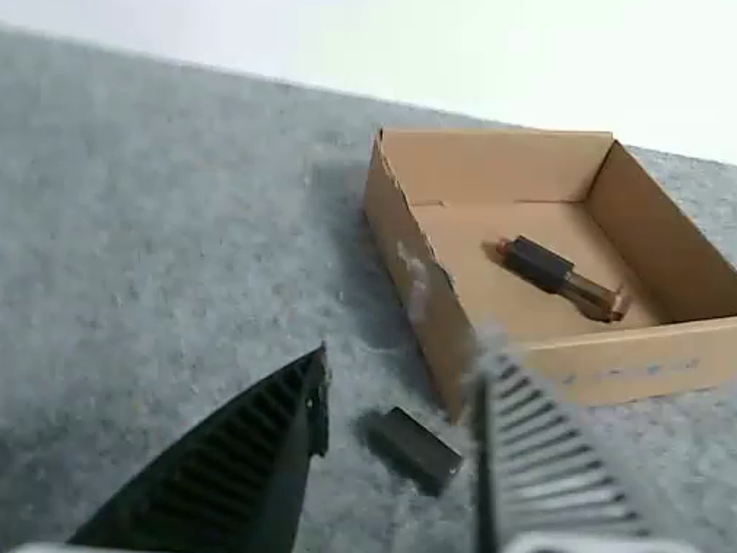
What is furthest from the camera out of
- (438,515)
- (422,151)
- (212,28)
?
(212,28)

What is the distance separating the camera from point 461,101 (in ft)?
1.58

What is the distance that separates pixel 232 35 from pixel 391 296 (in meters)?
0.23

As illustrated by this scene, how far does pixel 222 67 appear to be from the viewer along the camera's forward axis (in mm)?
463

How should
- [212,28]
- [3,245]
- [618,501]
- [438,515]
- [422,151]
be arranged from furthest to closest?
[212,28] → [422,151] → [3,245] → [438,515] → [618,501]

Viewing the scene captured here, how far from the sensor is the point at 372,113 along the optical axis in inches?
18.34

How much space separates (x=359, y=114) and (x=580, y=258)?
0.598 feet

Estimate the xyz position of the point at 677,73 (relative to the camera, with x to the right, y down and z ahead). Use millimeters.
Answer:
(218, -143, 465)

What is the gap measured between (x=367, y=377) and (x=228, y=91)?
0.820ft

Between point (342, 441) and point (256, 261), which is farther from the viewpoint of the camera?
point (256, 261)

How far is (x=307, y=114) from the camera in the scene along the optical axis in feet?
1.46

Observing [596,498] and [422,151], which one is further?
[422,151]

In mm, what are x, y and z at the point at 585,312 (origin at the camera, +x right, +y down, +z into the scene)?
(115, 19, 349)

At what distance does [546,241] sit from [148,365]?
0.24m

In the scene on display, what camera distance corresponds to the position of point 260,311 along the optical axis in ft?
1.01

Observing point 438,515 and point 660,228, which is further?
point 660,228

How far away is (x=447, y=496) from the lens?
0.26m

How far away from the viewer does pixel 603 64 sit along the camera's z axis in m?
0.46

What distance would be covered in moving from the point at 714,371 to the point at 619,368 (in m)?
0.06

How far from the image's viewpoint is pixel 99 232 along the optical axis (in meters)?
0.33

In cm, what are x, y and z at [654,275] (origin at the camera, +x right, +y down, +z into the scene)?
(15.9, -0.1, 36.9)

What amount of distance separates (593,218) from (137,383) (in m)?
0.29

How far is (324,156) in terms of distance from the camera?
41.3cm
